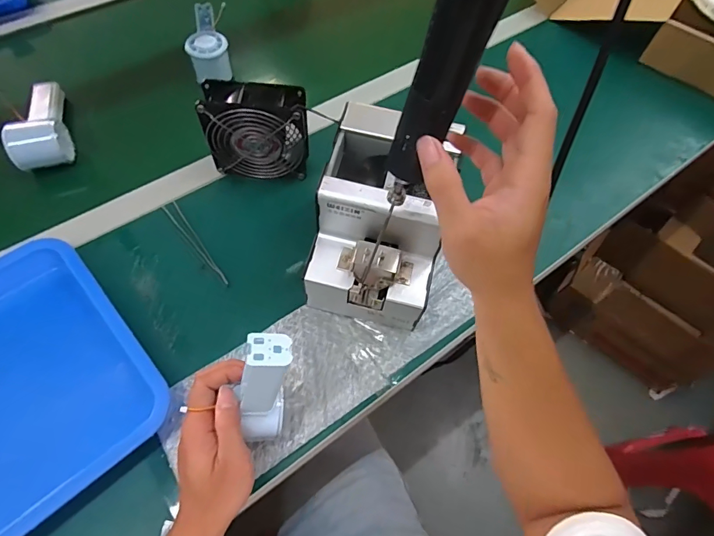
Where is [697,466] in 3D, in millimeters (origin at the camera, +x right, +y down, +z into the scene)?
(655, 382, 816)

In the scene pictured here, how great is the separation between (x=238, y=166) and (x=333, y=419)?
32.9cm

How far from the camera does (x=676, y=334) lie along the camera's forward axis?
113.5 centimetres

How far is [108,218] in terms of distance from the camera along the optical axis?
1.742ft

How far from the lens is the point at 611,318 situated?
122.6 cm

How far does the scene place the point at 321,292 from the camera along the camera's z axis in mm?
485

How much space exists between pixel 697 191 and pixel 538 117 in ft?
3.778

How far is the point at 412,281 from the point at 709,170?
1070 mm

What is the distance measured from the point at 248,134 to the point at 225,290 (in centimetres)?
18.5

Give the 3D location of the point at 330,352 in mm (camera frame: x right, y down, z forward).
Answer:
(-29, 92, 461)

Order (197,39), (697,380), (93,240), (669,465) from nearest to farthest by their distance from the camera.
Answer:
(93,240), (197,39), (669,465), (697,380)

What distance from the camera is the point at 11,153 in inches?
20.03

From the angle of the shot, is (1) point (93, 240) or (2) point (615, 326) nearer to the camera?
(1) point (93, 240)

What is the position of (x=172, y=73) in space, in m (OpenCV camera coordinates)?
(-0.327, -0.344, 0.751)

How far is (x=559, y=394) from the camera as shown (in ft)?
1.011

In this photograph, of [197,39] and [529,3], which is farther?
[529,3]

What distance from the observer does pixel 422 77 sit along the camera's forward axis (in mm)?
265

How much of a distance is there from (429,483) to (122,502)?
3.045 feet

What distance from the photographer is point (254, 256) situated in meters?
0.505

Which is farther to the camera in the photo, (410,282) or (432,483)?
(432,483)

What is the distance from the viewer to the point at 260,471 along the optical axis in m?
0.404

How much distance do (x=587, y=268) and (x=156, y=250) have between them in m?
1.074

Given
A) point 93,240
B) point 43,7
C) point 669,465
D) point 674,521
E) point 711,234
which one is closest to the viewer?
point 93,240
